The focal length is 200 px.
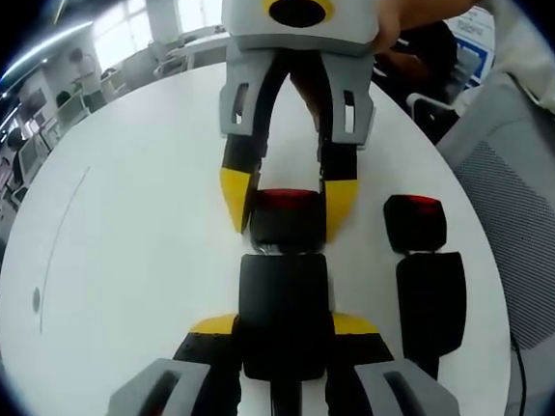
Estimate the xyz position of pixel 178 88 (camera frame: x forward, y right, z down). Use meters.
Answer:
(0.385, -0.237, -0.288)

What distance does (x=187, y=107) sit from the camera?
0.303 meters

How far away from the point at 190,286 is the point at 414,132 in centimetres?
33.6

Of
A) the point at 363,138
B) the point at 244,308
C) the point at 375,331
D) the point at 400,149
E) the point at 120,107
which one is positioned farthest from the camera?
the point at 120,107

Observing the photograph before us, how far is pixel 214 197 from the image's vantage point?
0.182 meters

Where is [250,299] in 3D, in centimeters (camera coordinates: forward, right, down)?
(9.8, -1.4, 4.7)

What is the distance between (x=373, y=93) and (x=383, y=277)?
1.125ft

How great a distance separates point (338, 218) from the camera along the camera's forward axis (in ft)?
0.444

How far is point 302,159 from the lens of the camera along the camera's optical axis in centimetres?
20.5

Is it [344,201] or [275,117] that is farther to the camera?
[275,117]

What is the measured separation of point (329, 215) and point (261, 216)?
0.153ft

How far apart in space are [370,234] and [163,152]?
0.833ft

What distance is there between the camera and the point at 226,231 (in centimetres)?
16.1

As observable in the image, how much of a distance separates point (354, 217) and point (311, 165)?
0.069m

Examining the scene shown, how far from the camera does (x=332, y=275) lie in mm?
137

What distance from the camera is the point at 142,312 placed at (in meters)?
0.121

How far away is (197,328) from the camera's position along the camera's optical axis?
8.2cm

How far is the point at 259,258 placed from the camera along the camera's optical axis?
110 millimetres

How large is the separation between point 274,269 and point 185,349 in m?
0.061

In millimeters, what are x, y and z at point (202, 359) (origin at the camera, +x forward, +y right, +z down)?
(59, -29, 58)

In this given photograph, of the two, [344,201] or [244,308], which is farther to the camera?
[344,201]

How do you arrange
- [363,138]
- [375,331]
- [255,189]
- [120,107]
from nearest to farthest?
[375,331] < [363,138] < [255,189] < [120,107]

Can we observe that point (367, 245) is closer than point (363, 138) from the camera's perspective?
No
